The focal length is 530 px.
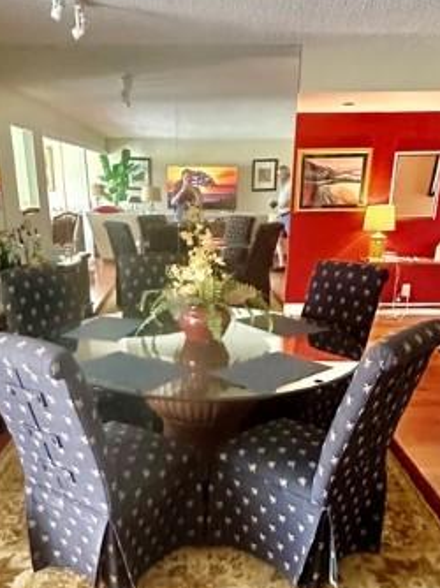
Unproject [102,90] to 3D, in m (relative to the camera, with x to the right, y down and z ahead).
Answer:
(-0.99, -1.59, 4.90)

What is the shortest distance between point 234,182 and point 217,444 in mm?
3258

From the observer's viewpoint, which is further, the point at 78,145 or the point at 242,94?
the point at 78,145

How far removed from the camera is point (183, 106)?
16.0 feet

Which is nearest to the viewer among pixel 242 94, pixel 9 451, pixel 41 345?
pixel 41 345

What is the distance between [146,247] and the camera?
16.7ft

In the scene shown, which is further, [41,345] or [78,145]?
[78,145]

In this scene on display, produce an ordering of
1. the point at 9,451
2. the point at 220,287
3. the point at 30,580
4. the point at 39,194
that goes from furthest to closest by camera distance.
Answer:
the point at 39,194 > the point at 9,451 > the point at 220,287 > the point at 30,580

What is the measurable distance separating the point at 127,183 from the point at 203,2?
225 cm

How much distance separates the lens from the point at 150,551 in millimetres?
1835

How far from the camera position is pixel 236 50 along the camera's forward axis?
433cm

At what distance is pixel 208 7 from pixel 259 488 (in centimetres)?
275

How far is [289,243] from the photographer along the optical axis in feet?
18.7

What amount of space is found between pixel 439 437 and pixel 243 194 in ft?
8.86

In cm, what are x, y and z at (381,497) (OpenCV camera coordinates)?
(64, 81, 203)

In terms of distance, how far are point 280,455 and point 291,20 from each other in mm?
2839

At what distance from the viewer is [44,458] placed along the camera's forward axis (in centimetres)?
168

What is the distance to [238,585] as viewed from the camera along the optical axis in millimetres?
1814

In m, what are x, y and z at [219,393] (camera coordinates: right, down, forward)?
(-0.01, 0.39, 1.99)

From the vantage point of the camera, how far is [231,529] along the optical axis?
1.99 metres

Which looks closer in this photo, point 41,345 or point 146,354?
point 41,345

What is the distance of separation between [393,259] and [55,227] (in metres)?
3.40

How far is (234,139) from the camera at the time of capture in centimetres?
486
